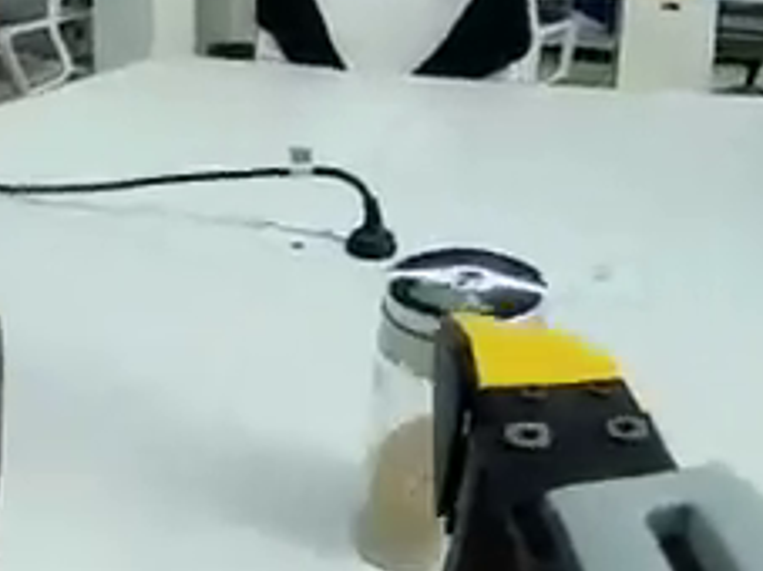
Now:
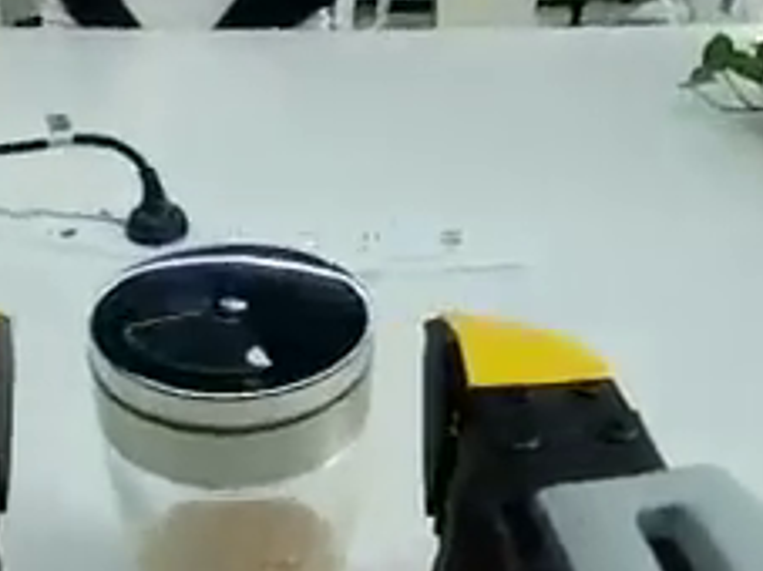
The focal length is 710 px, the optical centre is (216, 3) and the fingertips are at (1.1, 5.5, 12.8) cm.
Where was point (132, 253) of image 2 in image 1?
[358, 264]
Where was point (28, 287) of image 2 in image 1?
[272, 286]
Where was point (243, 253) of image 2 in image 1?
[480, 257]
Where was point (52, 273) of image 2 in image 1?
[290, 277]
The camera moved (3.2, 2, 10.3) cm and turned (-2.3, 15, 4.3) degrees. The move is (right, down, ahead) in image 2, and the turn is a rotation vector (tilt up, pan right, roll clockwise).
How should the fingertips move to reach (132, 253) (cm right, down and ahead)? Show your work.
In image 1: (358, 264)
Lens distortion: too large to triangulate
Estimated depth ≈ 37.6 cm
Right of the camera ≈ -4.7 cm
Down from the camera ≈ 13.9 cm
From the fingertips = (right, down, depth) - fingertips = (-4.7, 13.9, 37.6) - (1.1, 5.5, 12.8) = (-5.8, 8.4, 24.8) cm
Between the fingers? no
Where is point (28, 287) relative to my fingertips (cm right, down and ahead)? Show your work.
In image 1: (272, 286)
Lens distortion: too large to triangulate
Estimated depth ≈ 34.0 cm
Right of the camera ≈ -9.8 cm
Down from the camera ≈ 14.8 cm
From the fingertips = (right, down, depth) - fingertips = (-9.8, 14.8, 34.0) - (1.1, 5.5, 12.8) = (-10.9, 9.3, 21.2) cm
Between the fingers? no
